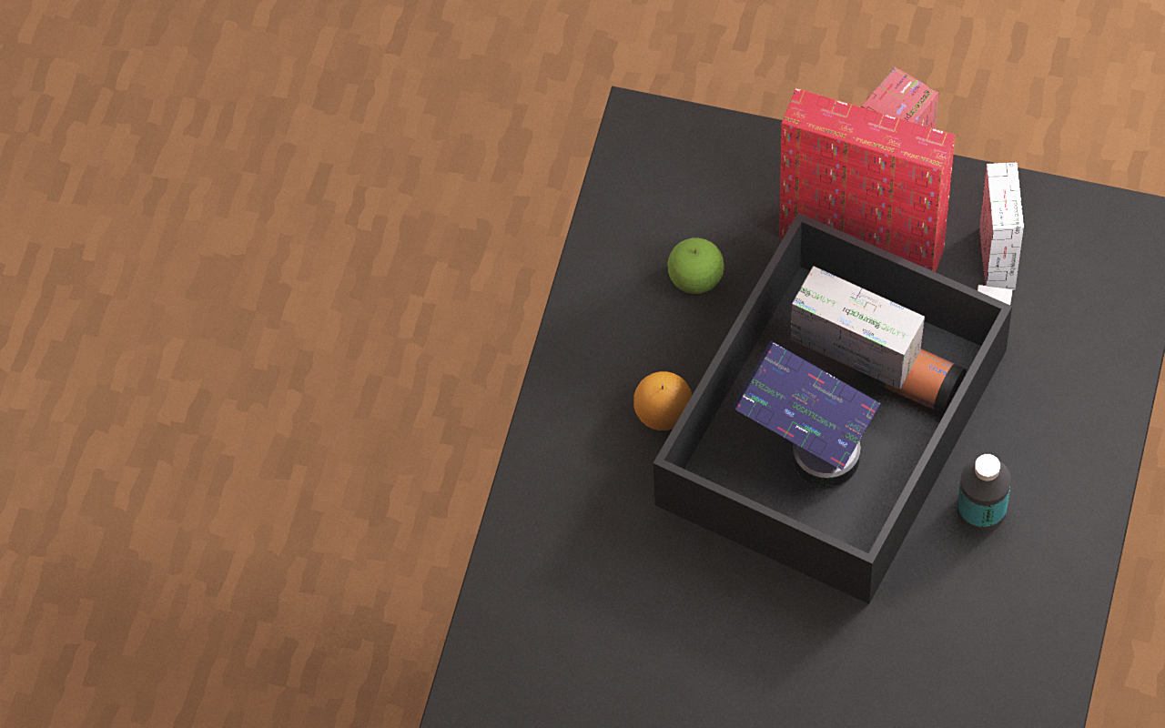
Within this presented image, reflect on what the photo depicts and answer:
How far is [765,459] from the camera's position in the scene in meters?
4.72

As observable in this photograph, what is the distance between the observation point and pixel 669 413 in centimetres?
469.3

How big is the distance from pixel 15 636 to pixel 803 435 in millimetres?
1457

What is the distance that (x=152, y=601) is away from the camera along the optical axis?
5.52 m

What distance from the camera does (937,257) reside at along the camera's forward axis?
4.80 metres

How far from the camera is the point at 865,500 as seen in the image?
4.69 metres

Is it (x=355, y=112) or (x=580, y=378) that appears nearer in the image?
(x=580, y=378)

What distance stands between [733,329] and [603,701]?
495 millimetres

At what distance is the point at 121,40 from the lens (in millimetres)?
5983

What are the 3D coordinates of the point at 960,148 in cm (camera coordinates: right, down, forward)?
(59.2, -33.7, 583.0)

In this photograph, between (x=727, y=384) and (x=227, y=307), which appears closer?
(x=727, y=384)

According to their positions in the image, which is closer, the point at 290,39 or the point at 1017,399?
the point at 1017,399

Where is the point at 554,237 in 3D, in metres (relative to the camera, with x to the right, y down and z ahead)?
(-0.043, -0.197, 5.783)

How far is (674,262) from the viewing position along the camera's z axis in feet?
15.73

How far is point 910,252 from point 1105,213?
284 millimetres

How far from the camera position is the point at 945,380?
4.69m

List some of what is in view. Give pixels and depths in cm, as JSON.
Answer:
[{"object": "box", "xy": [866, 176], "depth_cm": 465.3}]

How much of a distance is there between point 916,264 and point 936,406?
0.18 metres
